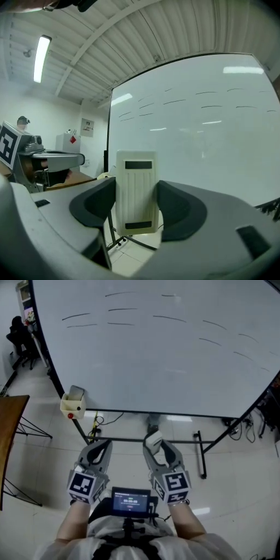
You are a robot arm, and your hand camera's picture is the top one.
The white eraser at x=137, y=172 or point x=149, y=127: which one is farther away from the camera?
I think point x=149, y=127.

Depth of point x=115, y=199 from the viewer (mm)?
Its depth is about 81mm.

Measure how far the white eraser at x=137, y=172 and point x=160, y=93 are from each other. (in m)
Around 0.474m.

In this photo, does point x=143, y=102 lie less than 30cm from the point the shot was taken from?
Nope

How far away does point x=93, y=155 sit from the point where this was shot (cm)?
I'd estimate 263.4cm.

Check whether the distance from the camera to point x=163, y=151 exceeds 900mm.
Nope

